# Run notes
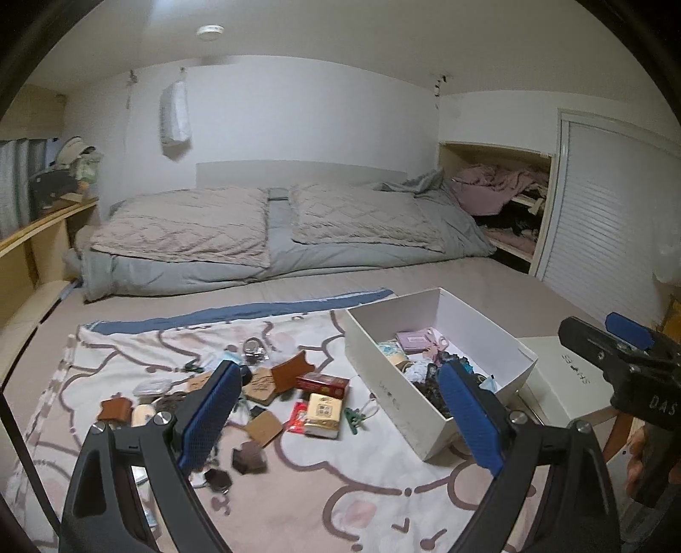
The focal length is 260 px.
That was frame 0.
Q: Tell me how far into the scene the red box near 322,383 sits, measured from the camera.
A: around 42.3 centimeters
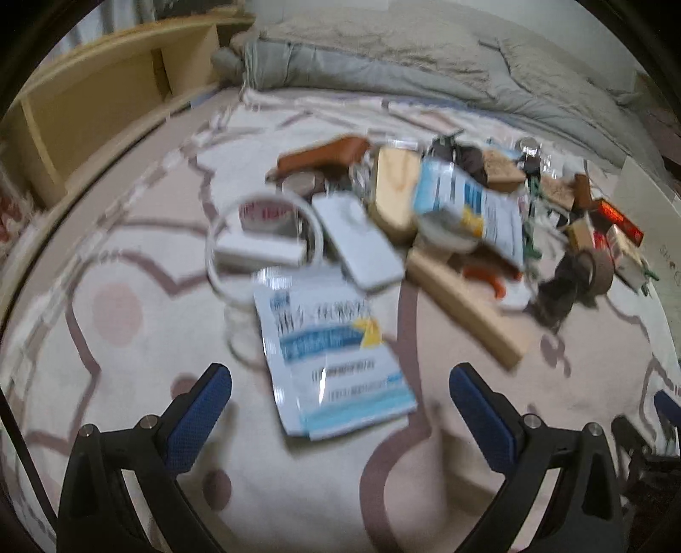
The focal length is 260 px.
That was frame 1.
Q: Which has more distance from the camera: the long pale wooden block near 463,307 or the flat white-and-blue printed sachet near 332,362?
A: the long pale wooden block
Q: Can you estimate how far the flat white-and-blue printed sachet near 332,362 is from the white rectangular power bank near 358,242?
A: around 8.4 centimeters
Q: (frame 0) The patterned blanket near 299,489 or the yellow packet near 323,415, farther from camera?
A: the yellow packet
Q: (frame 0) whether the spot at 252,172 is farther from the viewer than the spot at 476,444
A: yep
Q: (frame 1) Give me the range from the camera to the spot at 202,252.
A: around 18.0 centimeters
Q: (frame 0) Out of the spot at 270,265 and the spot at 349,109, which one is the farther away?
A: the spot at 349,109
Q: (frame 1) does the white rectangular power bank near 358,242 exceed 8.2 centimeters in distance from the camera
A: yep
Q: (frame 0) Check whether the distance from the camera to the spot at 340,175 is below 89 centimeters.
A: nope
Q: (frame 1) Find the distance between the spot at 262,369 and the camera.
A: around 13.2 centimeters
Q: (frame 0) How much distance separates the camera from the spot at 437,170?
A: around 138.1 centimeters
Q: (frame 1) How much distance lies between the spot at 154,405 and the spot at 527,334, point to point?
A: around 23.2 centimeters
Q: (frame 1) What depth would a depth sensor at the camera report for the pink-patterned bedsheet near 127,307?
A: around 14.4 centimeters
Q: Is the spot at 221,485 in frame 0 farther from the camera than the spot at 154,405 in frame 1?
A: yep
